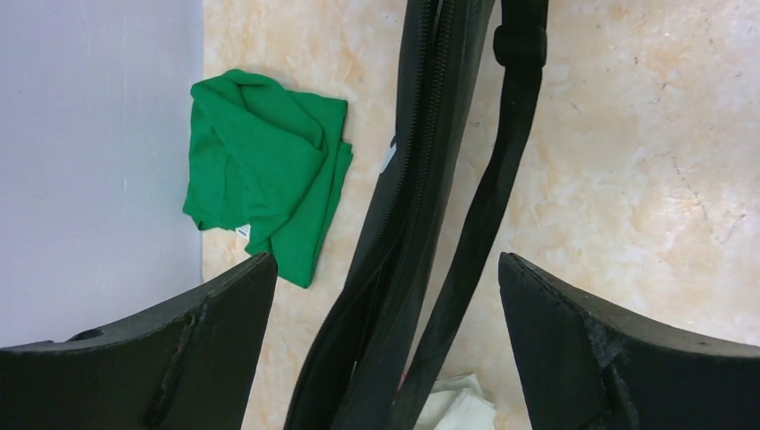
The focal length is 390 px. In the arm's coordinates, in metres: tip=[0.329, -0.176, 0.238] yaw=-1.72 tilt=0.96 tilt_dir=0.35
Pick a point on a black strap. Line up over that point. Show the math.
Black strap: at (521, 31)
Spot straight below the gripper: (456, 245)
Error right in the picture ~ 0.037 m
Error up in the picture ~ 0.095 m
Picture right, in the arm's axes = (cos(yaw), sin(yaw)) = (cos(-1.72), sin(-1.72)) = (-0.149, -0.989)
Picture up, in the arm's axes = (-sin(yaw), cos(yaw)) = (0.989, -0.149)
Move = error right * picture right + error up * picture up = 0.037 * (-0.149, -0.989) + 0.095 * (0.989, -0.149) = (0.088, -0.051) m
New position = tip + move = (0.329, -0.176) + (0.088, -0.051) = (0.417, -0.227) m
Distance to move = sqrt(0.088**2 + (-0.051)**2) = 0.102 m
Already lined up (within 0.02 m)? 0.102 >= 0.02, so no
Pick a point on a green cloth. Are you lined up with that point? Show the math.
Green cloth: at (270, 154)
Spot straight below the gripper: (456, 245)
Error right in the picture ~ -0.260 m
Error up in the picture ~ 0.067 m
Picture right, in the arm's axes = (cos(yaw), sin(yaw)) = (cos(-1.72), sin(-1.72)) = (-0.149, -0.989)
Picture up, in the arm's axes = (-sin(yaw), cos(yaw)) = (0.989, -0.149)
Move = error right * picture right + error up * picture up = -0.260 * (-0.149, -0.989) + 0.067 * (0.989, -0.149) = (0.105, 0.247) m
New position = tip + move = (0.329, -0.176) + (0.105, 0.247) = (0.434, 0.071) m
Distance to move = sqrt(0.105**2 + 0.247**2) = 0.268 m
Lined up (within 0.02 m)? 0.268 >= 0.02, so no
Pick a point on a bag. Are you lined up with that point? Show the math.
Bag: at (431, 67)
Spot straight below the gripper: (456, 245)
Error right in the picture ~ 0.013 m, ignoring height (the point only appears left of the landing spot because of the viewpoint)
Error up in the picture ~ 0.076 m
Picture right, in the arm's axes = (cos(yaw), sin(yaw)) = (cos(-1.72), sin(-1.72)) = (-0.149, -0.989)
Picture up, in the arm's axes = (-sin(yaw), cos(yaw)) = (0.989, -0.149)
Move = error right * picture right + error up * picture up = 0.013 * (-0.149, -0.989) + 0.076 * (0.989, -0.149) = (0.073, -0.024) m
New position = tip + move = (0.329, -0.176) + (0.073, -0.024) = (0.402, -0.200) m
Distance to move = sqrt(0.073**2 + (-0.024)**2) = 0.077 m
Lined up (within 0.02 m)? 0.077 >= 0.02, so no
